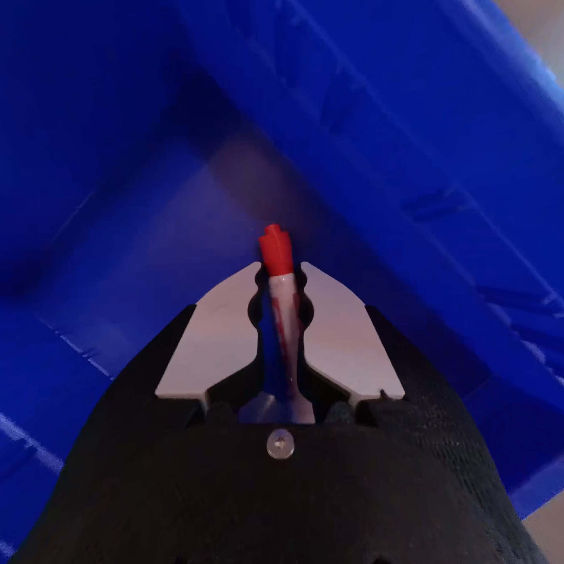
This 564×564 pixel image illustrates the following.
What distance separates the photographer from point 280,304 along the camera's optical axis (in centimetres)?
13.0

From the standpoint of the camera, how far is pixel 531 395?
13.7 cm

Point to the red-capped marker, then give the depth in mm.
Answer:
(282, 293), 128 mm

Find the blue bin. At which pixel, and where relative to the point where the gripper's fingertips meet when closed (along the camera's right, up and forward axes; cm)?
(396, 152), offset (3.6, 3.1, -7.1)

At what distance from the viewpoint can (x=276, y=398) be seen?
0.528 ft

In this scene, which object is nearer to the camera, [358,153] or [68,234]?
[358,153]

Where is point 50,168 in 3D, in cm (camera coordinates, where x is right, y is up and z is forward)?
(-11.5, 5.6, 11.8)

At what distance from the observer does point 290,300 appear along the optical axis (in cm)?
12.9

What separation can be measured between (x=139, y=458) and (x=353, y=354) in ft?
0.194

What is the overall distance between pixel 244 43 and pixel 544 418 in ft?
0.743

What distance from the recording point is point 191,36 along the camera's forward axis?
112 mm

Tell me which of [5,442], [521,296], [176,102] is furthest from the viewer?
[176,102]

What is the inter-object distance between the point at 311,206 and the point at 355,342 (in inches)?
3.68

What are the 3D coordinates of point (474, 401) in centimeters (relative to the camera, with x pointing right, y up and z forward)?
(12.8, -7.9, 15.7)

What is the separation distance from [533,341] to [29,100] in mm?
223

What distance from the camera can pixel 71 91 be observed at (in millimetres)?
101

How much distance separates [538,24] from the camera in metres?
0.131

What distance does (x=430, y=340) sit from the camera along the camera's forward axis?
0.509ft

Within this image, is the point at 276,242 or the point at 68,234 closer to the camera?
the point at 276,242
